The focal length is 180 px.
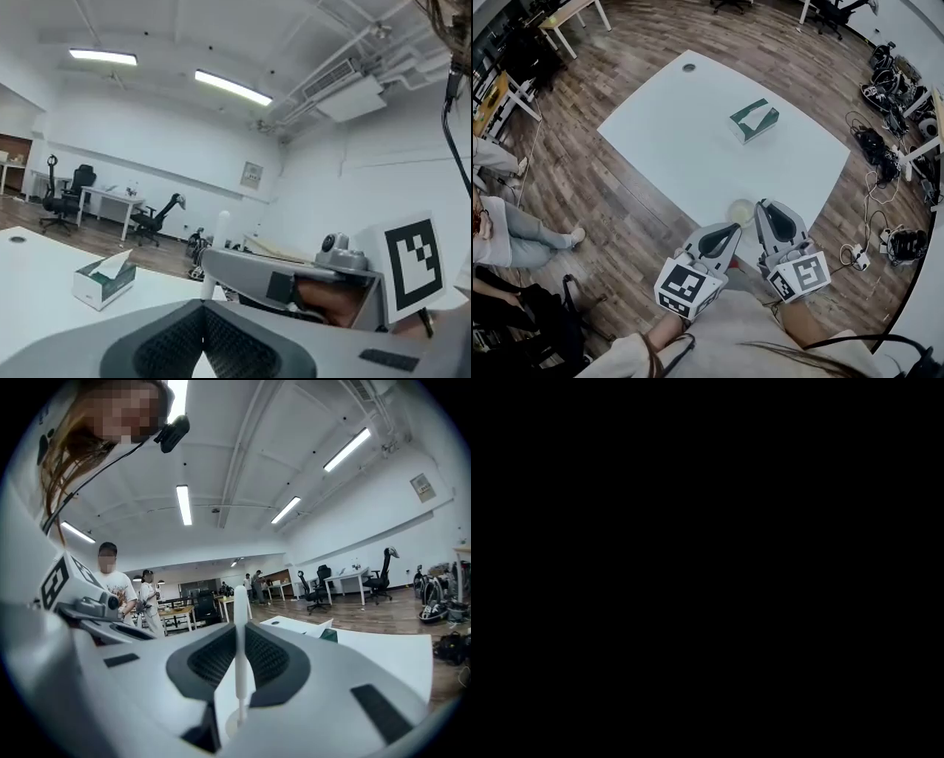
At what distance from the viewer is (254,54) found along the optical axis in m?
2.458

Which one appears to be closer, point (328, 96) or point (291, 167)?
point (328, 96)

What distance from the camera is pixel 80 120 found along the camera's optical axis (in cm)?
296.4

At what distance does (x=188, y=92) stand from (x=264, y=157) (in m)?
2.158

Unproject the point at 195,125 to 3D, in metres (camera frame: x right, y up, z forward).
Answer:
(-0.818, 1.399, 3.743)

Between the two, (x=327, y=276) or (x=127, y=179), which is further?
(x=127, y=179)

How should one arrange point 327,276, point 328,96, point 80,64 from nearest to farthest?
point 327,276 < point 328,96 < point 80,64

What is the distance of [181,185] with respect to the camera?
12.058 feet

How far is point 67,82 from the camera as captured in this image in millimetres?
2825

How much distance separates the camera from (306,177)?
330.7 cm

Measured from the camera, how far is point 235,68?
109.66 inches

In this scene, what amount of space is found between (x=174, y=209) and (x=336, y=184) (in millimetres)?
3033

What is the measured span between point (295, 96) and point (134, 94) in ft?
10.592

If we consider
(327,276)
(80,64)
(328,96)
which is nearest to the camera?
(327,276)

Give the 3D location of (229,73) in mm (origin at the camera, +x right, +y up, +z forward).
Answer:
(-50, 1992, 2868)

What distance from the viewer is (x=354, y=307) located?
10.5 cm

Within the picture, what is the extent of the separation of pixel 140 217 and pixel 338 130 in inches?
144.57

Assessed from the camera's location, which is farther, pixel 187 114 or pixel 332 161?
pixel 187 114

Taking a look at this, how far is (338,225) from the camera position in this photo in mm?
2323

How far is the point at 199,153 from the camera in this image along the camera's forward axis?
148.05 inches

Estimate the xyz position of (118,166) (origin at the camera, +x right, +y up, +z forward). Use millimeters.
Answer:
(-2431, 542, 3292)

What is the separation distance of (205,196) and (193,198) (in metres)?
0.263

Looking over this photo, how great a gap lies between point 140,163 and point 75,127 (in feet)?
5.901
